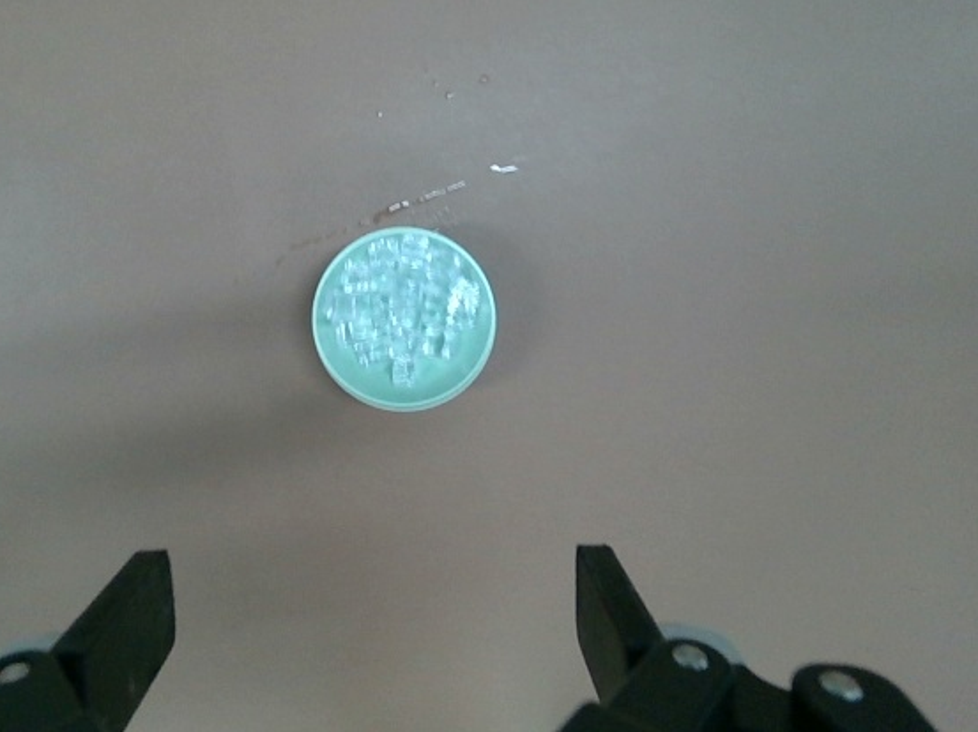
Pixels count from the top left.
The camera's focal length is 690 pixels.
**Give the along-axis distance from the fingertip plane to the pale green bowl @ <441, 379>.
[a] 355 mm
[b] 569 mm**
[a]

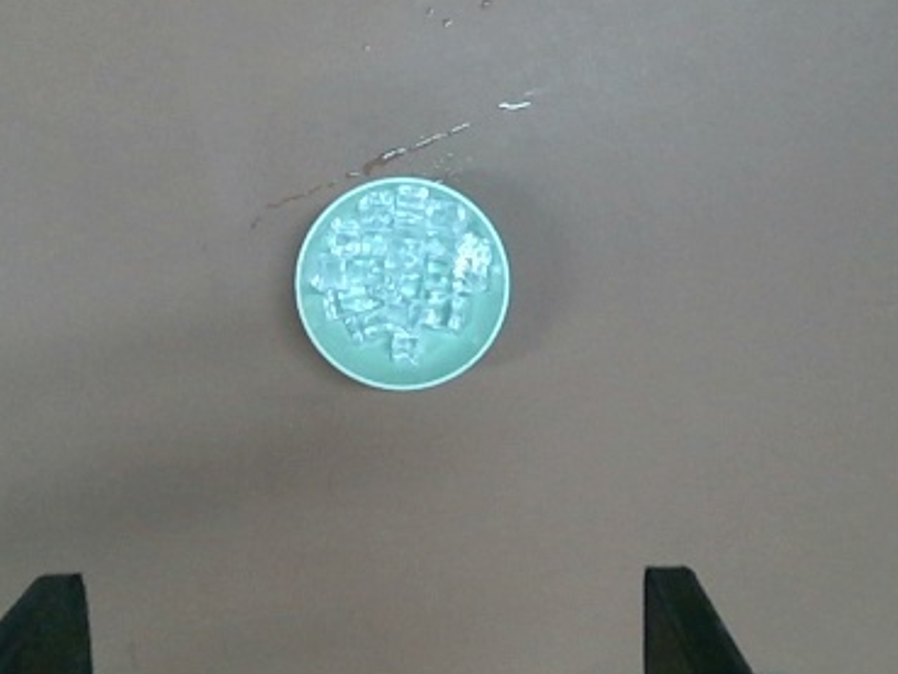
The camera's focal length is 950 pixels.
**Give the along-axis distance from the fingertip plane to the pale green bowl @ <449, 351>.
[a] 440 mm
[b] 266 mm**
[a]

